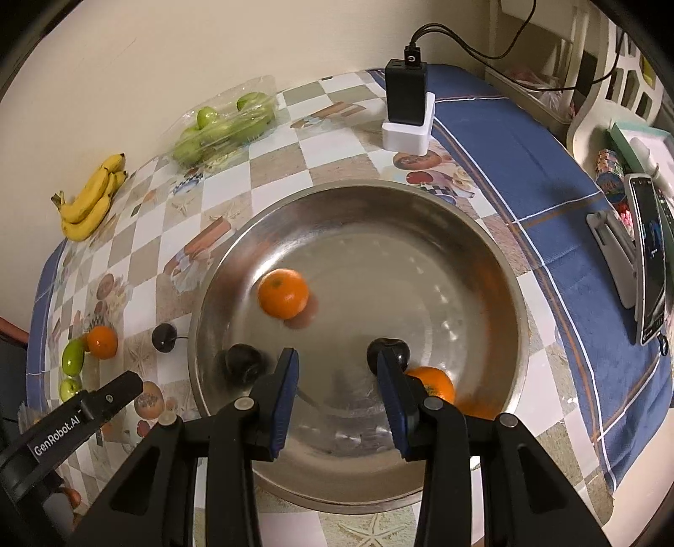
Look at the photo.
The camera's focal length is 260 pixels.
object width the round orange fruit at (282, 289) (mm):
37
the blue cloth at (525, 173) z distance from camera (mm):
207
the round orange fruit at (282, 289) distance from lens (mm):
174
